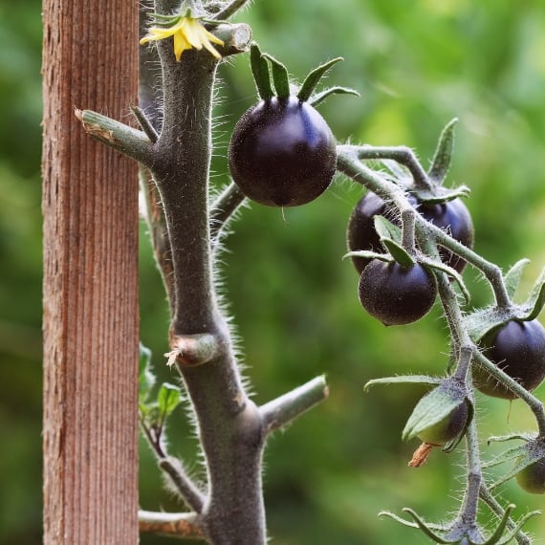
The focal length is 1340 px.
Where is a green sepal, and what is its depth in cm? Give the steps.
Location: (403, 381)
Endpoints: (363, 385), (443, 379)
Size in pixels = sqrt((443 - 363)**2 + (385 - 379)**2) = 80 px
True size ~ 1.8 cm
Depth = focal length * true size / size in pixels = 1340 * 1.8 / 80 = 30.1 cm
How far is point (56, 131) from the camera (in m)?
0.339
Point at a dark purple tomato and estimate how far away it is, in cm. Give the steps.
Location: (430, 212)
Endpoints: (348, 226), (473, 227)
Size in pixels = sqrt((473 - 348)**2 + (227 - 226)**2) = 125 px
True size ~ 3.3 cm
Depth = focal length * true size / size in pixels = 1340 * 3.3 / 125 = 35.4 cm
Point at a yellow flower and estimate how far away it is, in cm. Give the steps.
Location: (185, 36)
Endpoints: (149, 32), (224, 42)
Size in pixels = sqrt((224 - 149)**2 + (42 - 32)**2) = 76 px
True size ~ 1.6 cm
Depth = focal length * true size / size in pixels = 1340 * 1.6 / 76 = 28.2 cm
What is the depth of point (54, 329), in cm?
34.6
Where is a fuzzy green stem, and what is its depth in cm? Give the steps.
Location: (399, 158)
Endpoints: (357, 146), (432, 185)
Size in pixels = sqrt((432 - 357)**2 + (185 - 146)**2) = 85 px
True size ~ 2.2 cm
Depth = focal length * true size / size in pixels = 1340 * 2.2 / 85 = 34.7 cm
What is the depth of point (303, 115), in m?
0.309
